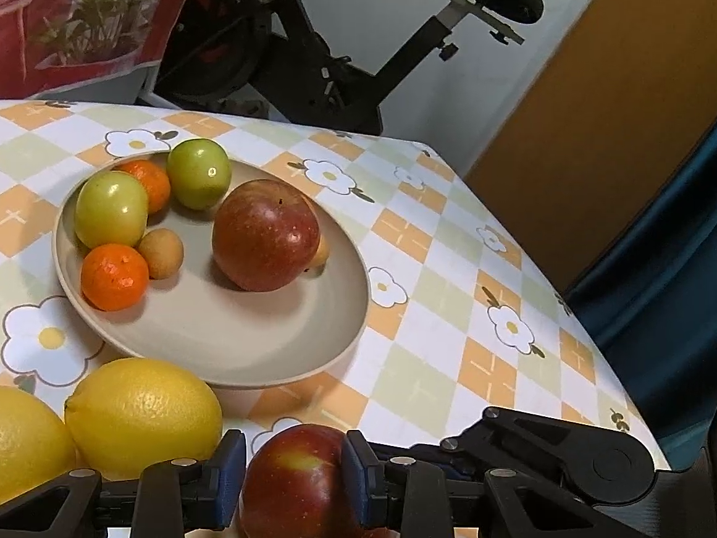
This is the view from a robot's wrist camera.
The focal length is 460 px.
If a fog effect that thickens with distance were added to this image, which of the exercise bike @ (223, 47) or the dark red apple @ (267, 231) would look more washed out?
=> The exercise bike
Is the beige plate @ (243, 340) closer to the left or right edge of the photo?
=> Left
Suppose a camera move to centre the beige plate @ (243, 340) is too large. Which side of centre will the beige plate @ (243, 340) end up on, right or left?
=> Right
